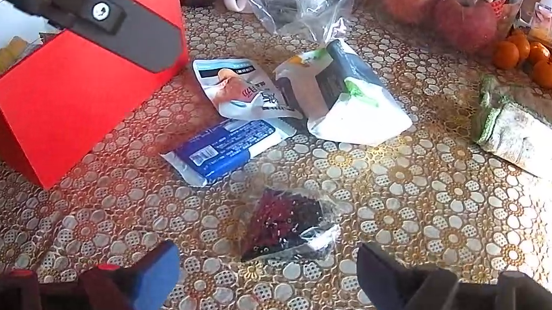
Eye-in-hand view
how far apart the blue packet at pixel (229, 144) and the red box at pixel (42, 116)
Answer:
147 mm
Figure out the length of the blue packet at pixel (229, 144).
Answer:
88 mm
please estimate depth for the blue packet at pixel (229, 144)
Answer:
303 mm
